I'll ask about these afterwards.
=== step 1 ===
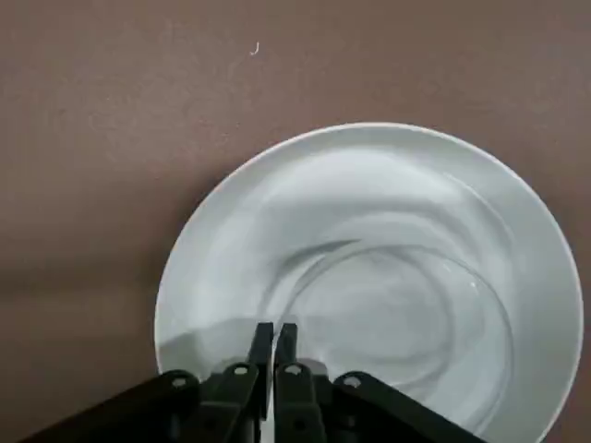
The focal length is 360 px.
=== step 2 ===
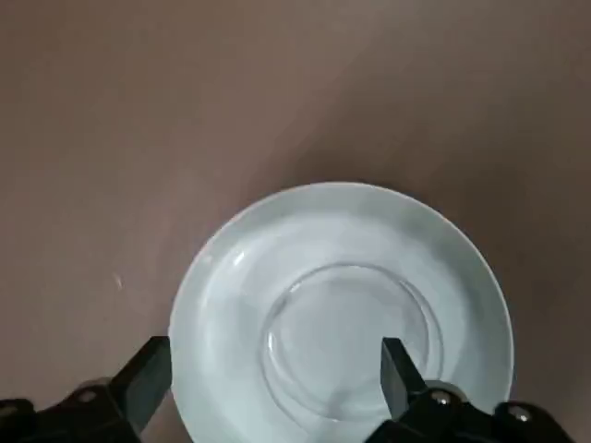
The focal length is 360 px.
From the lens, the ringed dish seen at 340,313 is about 8 in away.
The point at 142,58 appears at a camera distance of 8 in.
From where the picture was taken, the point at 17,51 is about 8 in away.
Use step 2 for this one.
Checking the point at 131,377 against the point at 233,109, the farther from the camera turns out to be the point at 233,109.
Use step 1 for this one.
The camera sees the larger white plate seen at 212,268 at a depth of 6 in.
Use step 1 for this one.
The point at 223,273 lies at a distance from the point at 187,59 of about 4 in.
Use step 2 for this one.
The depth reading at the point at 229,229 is 8 in.
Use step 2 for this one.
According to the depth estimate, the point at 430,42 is 8 in from the camera.
